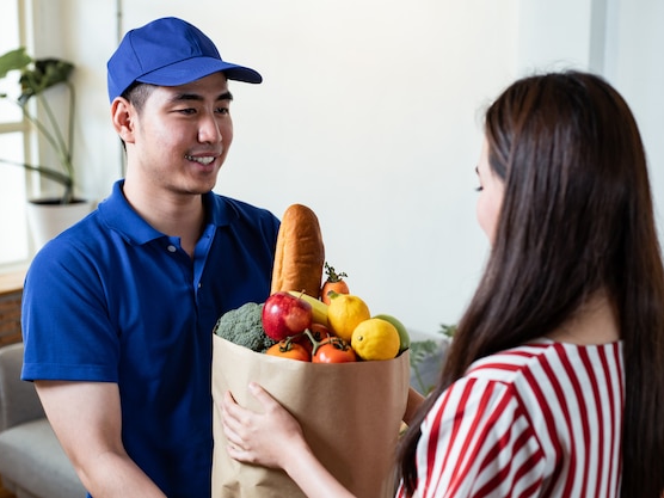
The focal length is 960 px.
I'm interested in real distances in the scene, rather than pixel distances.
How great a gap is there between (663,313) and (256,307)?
0.59m

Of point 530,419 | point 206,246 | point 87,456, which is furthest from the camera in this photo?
point 206,246

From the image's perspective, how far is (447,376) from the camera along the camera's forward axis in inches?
44.9

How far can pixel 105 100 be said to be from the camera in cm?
472

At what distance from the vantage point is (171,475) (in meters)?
1.66

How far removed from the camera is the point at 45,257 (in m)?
1.60

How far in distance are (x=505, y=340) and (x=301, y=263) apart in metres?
0.52

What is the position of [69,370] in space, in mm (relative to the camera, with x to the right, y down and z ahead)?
(-411, 191, 1516)

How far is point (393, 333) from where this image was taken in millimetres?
1346

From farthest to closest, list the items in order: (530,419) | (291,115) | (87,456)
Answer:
(291,115) > (87,456) > (530,419)

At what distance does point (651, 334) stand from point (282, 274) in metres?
0.61

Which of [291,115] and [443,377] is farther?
[291,115]

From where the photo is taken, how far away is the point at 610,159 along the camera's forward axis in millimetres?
1066

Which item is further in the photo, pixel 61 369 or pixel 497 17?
pixel 497 17

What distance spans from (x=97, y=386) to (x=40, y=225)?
3.25 meters

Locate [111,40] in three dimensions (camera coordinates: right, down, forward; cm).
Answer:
(-105, -100, 463)

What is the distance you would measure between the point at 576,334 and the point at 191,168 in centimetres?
85

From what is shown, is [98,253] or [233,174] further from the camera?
[233,174]

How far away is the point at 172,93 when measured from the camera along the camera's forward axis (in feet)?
5.61

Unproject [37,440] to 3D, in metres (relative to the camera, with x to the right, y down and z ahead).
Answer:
(-1.09, 0.71, 3.59)

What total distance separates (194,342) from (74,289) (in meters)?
0.23

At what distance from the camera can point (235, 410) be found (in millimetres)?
1376

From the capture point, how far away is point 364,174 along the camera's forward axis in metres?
3.82
